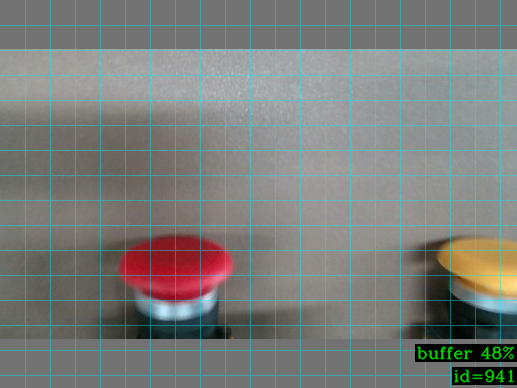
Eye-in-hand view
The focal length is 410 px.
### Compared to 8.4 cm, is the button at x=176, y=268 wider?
No

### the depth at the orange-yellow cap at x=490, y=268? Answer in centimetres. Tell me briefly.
Approximately 14.7 cm.

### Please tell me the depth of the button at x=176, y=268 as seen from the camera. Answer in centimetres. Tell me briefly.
Roughly 13.3 cm from the viewpoint.

